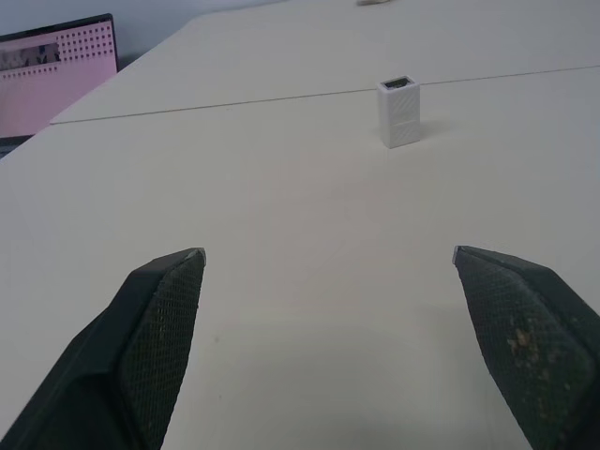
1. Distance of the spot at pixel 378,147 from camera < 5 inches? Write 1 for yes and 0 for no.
0
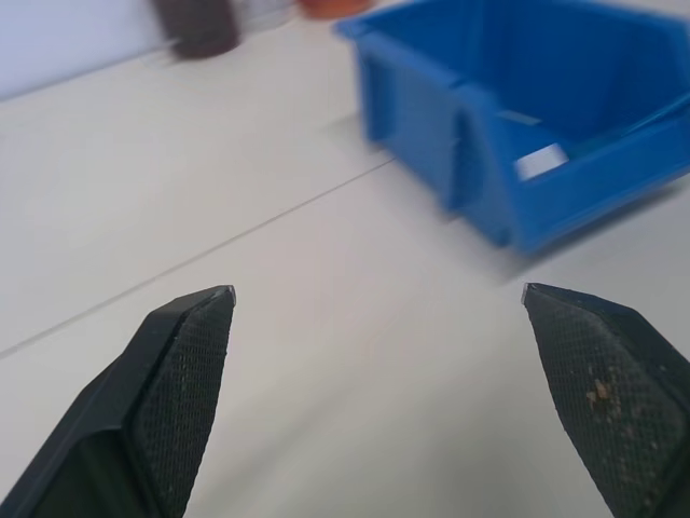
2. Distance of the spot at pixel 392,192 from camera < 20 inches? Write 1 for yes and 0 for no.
1
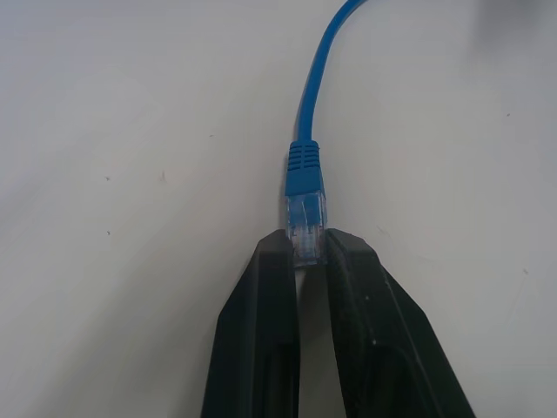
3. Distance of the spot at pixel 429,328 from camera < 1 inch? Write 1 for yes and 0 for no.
0
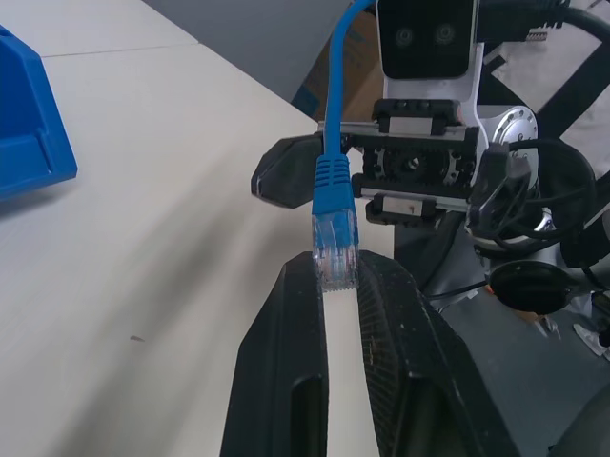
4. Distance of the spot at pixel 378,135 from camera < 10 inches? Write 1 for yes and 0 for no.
1
